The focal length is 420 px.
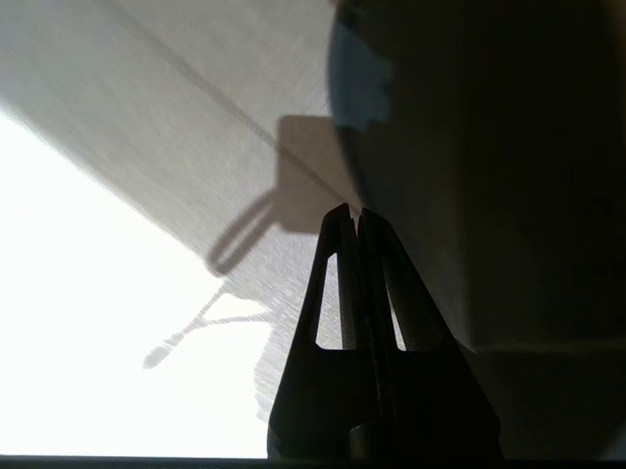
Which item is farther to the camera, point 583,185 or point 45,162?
point 45,162

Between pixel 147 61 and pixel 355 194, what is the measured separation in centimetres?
10.5

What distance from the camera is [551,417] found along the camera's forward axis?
0.602 feet

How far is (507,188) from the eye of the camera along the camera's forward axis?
0.158 m

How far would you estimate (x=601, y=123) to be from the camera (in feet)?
0.492

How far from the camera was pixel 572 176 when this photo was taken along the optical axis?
0.153 meters

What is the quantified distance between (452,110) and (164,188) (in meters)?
0.132

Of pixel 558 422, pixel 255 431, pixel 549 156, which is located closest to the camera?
pixel 549 156

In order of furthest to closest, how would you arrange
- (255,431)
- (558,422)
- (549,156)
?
1. (255,431)
2. (558,422)
3. (549,156)

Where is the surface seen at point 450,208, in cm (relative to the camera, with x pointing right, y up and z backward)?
(5.4, 1.0, -16.4)

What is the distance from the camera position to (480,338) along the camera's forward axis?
0.178 m

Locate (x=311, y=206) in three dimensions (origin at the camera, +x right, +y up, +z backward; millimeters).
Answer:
(-1, 13, -189)

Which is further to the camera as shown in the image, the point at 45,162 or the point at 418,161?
the point at 45,162

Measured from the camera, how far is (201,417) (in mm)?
244

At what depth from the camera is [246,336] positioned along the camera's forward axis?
219 millimetres

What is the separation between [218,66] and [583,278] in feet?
0.561

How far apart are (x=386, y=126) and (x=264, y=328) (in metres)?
0.117

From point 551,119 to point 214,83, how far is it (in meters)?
0.134

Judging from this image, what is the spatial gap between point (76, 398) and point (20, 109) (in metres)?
0.169

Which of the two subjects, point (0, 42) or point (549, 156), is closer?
point (549, 156)

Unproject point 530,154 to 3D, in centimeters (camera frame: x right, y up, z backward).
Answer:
(8.1, 3.0, -15.4)

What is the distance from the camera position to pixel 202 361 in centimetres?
23.0

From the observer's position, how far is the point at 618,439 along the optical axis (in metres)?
0.182
